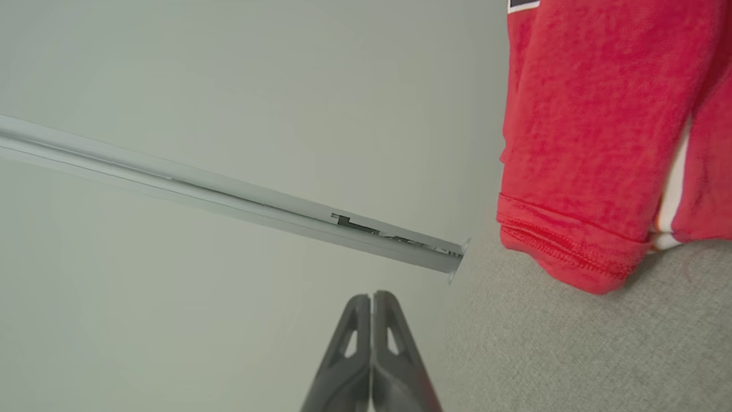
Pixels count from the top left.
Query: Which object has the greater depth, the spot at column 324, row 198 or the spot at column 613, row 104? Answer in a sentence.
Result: Of the spot at column 324, row 198 and the spot at column 613, row 104, the one sitting further away is the spot at column 324, row 198.
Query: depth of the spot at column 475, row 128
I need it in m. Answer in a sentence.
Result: The spot at column 475, row 128 appears at a camera distance of 0.707 m.
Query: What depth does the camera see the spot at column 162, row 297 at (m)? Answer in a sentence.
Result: The spot at column 162, row 297 has a depth from the camera of 0.772 m.
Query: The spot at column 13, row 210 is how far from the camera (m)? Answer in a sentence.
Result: The spot at column 13, row 210 has a depth from the camera of 0.714 m.
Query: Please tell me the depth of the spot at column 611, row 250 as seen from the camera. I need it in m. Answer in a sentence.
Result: Looking through the camera, the spot at column 611, row 250 is about 0.182 m away.
